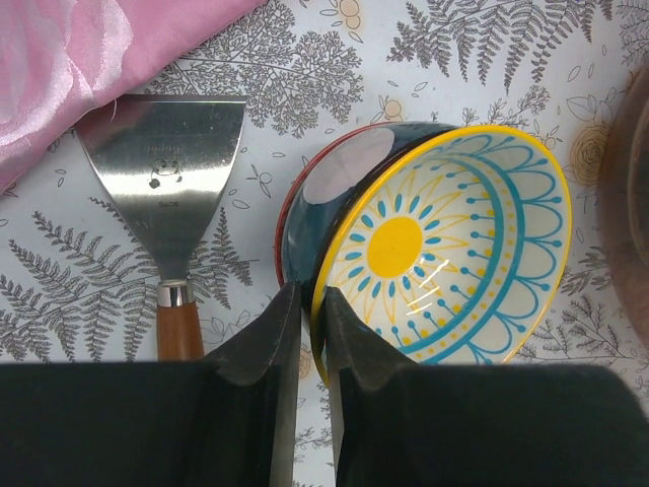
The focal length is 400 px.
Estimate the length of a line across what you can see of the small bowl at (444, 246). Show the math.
Physical span ≈ 12.1 cm
Edges: (281, 259), (570, 231)
Apparent span = sqrt((570 - 281)^2 + (259 - 231)^2) = 290 px
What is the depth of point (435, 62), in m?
0.235
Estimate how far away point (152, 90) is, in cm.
20.6
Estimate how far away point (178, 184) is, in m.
0.214
